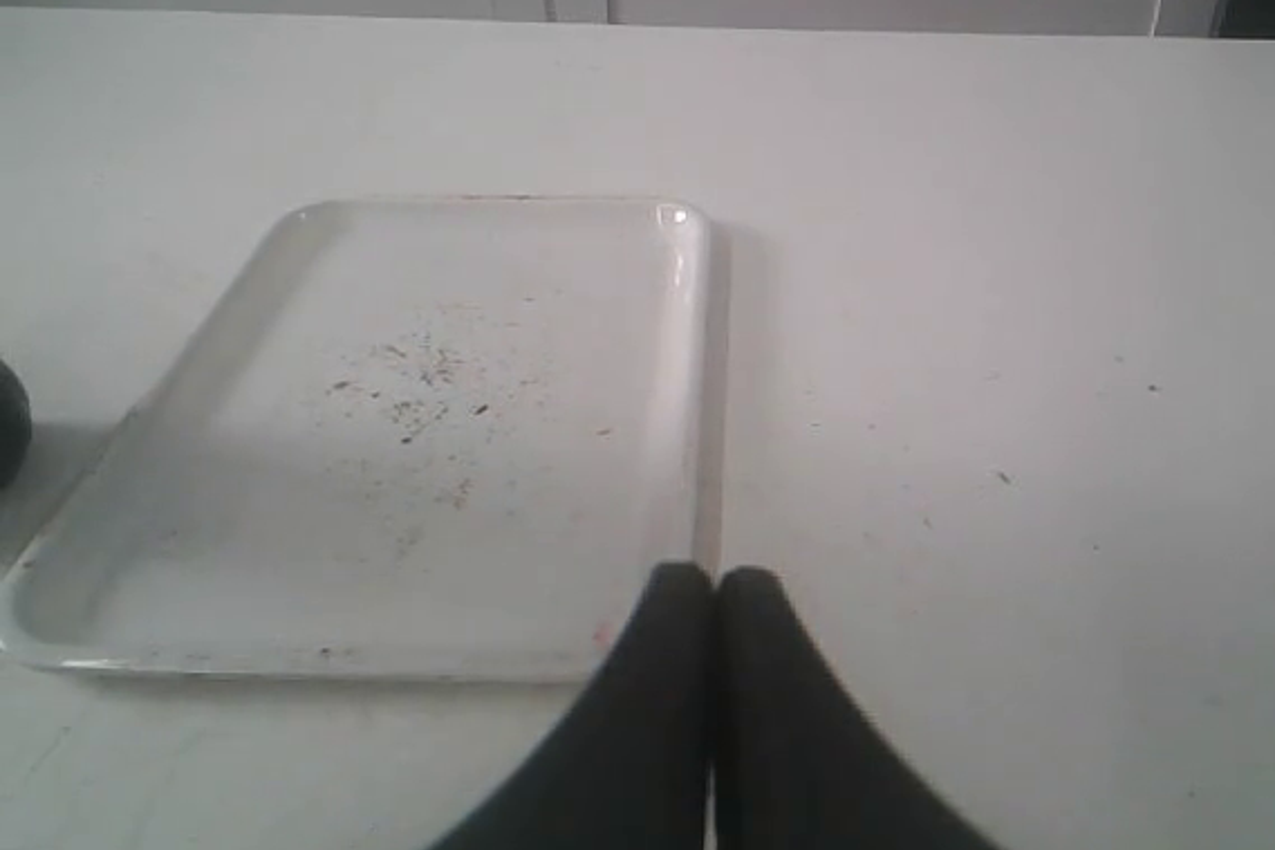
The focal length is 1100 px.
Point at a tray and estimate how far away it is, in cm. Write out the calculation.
Location: (411, 465)
Edges: (115, 432), (695, 442)
Size in pixels = √((695 - 115)² + (442 - 432)²) = 580 px
Actual size ≈ 19.7 cm
Distance = focal length × actual size / size in pixels = 1100 × 19.7 / 580 = 37.4 cm
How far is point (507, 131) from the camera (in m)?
0.59
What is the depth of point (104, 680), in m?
0.31
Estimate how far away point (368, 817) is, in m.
0.27
